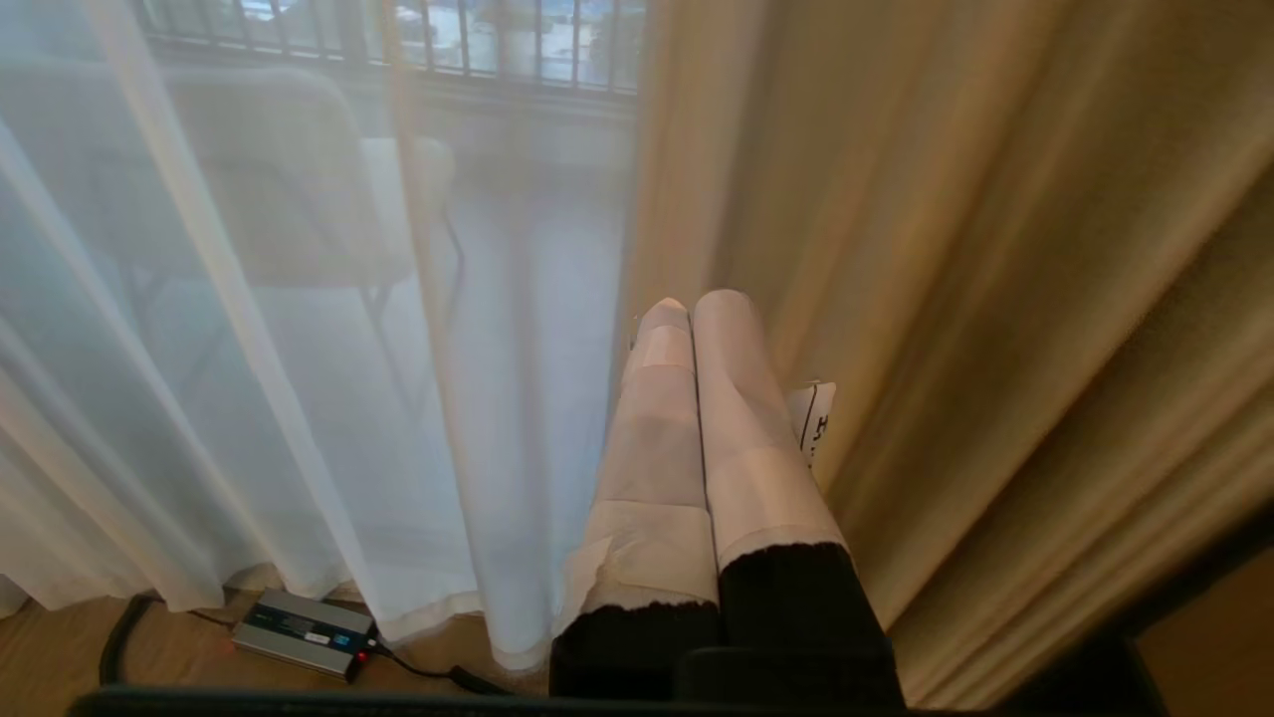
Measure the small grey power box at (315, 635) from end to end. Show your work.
Physical size ≈ 23.0 cm
Edge pixels: (248, 614), (368, 652)
Size in the image = √((368 − 248)² + (652 − 614)²) = 126 px
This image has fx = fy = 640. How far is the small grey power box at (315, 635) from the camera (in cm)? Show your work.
Distance = focal length × physical size ÷ size in the image = 640 × 23.0 ÷ 126 = 116.8 cm
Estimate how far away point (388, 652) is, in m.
1.120
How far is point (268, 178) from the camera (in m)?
0.569
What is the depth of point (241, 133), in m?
0.540
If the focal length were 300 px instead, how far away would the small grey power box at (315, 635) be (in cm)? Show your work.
Distance = focal length × physical size ÷ size in the image = 300 × 23.0 ÷ 126 = 54.8 cm
